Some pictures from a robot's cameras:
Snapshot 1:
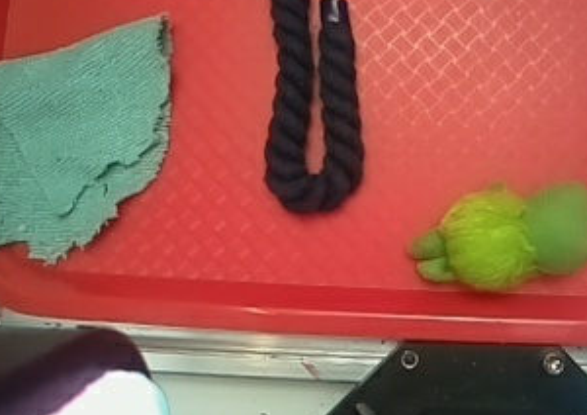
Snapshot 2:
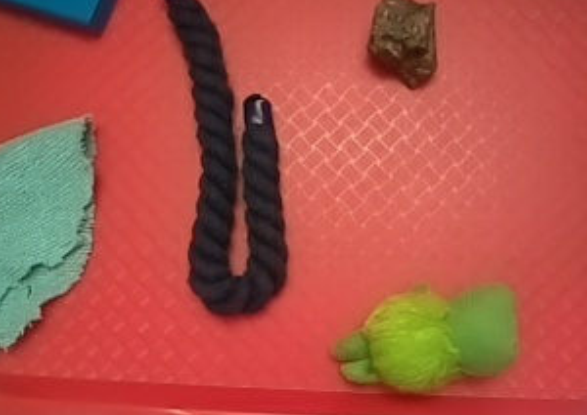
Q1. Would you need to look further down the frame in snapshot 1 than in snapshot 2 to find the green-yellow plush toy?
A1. No

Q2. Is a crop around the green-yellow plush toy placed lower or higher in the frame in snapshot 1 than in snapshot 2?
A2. Higher

